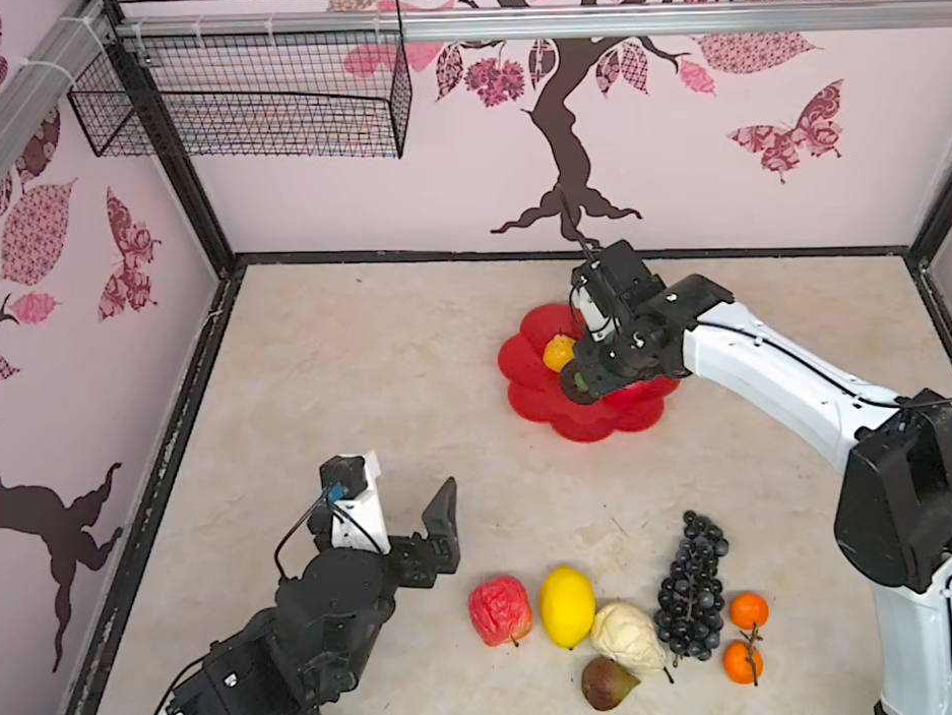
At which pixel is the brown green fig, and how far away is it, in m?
(606, 682), 0.773 m
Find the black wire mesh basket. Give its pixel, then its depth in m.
(234, 72), 0.952 m
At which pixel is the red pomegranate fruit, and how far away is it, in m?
(502, 609), 0.807 m
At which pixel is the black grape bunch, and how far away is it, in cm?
(689, 602), 84.1 cm
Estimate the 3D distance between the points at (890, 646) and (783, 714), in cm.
22.8
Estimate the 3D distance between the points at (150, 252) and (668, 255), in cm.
80.4
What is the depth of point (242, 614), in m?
0.58
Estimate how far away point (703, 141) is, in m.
1.13
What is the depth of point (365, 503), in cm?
62.7
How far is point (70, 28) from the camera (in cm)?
84.7
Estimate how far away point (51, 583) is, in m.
0.85
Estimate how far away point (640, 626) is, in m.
0.80
